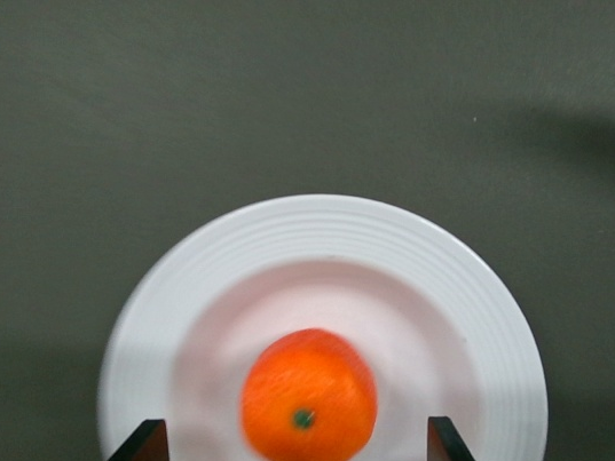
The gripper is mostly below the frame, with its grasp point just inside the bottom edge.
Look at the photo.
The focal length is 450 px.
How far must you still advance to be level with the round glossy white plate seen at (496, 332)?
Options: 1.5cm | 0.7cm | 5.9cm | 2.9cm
5.9cm
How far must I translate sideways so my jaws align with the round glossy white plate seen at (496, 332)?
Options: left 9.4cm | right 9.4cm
right 9.4cm
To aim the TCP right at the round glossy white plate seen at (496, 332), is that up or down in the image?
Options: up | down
up
